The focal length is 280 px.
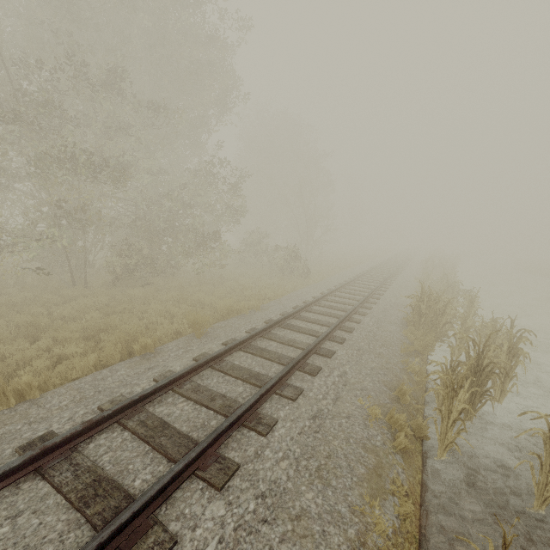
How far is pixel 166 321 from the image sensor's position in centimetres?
923

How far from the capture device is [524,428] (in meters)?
5.85

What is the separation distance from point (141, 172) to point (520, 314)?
69.0 ft

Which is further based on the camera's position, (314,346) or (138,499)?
(314,346)

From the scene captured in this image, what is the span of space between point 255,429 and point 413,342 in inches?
263

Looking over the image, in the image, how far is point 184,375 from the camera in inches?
205

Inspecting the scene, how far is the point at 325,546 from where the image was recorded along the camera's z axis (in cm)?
284

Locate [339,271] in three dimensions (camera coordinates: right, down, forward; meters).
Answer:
(5.01, -0.30, 21.52)

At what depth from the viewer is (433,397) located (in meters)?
6.69

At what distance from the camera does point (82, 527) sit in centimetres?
271

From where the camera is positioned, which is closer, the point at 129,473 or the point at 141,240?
the point at 129,473

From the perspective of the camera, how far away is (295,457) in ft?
12.6

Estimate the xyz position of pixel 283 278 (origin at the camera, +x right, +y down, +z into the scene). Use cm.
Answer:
(49, 23, 1656)

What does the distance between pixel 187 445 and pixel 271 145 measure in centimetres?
3180

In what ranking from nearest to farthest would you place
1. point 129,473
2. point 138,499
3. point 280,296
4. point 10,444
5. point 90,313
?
1. point 138,499
2. point 129,473
3. point 10,444
4. point 90,313
5. point 280,296

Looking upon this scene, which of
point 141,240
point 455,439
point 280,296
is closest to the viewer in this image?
point 455,439

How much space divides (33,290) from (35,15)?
38.0 ft

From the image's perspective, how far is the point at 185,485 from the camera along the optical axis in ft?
10.5

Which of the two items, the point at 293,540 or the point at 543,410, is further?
the point at 543,410

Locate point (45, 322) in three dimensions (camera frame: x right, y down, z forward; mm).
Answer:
(-6720, 1394, 8039)

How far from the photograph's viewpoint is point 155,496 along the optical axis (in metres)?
2.93
